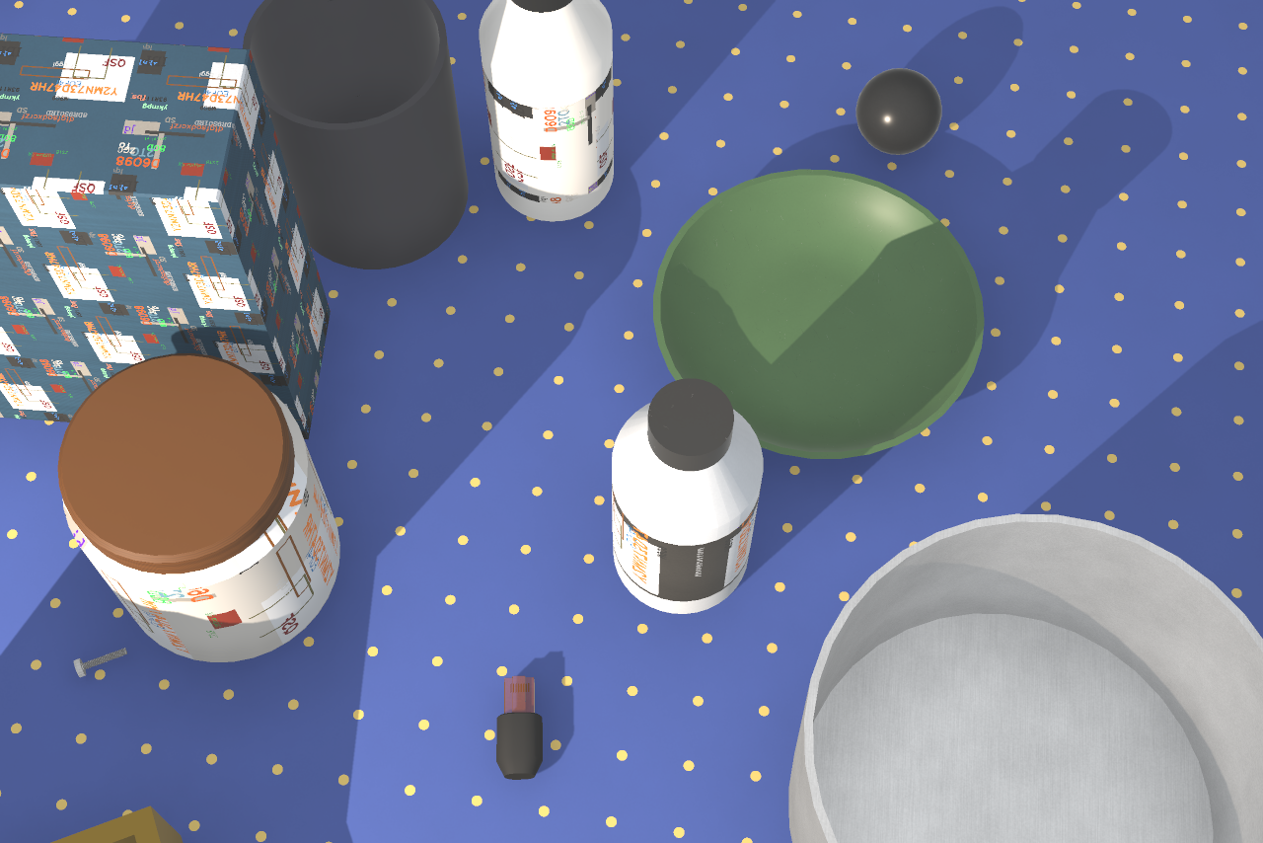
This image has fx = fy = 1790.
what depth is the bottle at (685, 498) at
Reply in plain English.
About 63.5 cm from the camera.

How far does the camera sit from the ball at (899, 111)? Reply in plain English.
I'd say 78.7 cm.

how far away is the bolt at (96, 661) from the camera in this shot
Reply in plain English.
Approximately 70.9 cm.

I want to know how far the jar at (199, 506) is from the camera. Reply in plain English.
The camera is 62.5 cm from the jar at (199, 506).

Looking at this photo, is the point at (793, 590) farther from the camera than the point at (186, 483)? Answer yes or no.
yes

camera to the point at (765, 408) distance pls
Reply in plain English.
About 75.6 cm.

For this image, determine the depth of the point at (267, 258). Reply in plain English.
The point at (267, 258) sits about 66.1 cm away.

